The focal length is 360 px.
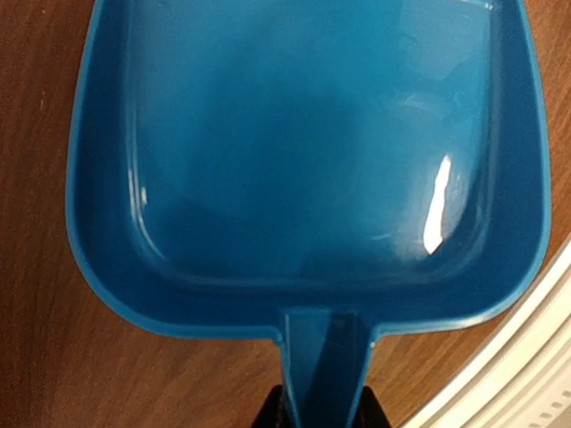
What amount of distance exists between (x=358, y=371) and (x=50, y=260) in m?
0.126

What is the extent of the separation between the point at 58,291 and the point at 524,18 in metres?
0.199

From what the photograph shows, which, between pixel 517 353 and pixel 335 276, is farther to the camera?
pixel 517 353

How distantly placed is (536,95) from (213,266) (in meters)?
0.098

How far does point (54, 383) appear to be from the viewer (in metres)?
0.155

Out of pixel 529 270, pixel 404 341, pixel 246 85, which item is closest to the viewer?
pixel 529 270

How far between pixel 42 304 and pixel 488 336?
209mm

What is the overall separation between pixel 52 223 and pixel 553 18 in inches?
8.20

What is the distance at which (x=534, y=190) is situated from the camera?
7.8cm

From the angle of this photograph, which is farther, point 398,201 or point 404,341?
point 404,341

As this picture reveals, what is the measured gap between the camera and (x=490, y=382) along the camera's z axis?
16.2cm

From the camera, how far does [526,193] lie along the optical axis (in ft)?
0.265

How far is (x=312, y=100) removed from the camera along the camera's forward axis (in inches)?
3.75

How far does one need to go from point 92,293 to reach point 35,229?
0.035m

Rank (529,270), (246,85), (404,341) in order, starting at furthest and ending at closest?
(404,341)
(246,85)
(529,270)

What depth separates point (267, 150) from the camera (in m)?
0.095

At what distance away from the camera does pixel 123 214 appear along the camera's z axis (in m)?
0.088

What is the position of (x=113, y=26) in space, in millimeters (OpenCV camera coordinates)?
(-48, -51, 84)

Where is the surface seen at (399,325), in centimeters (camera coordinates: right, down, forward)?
(2.3, 2.3, 7.0)

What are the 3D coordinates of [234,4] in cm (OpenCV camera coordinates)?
(-1.6, -6.0, 9.2)

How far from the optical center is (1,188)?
0.381 feet

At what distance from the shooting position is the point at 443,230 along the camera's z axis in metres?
0.096

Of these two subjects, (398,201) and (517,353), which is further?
(517,353)
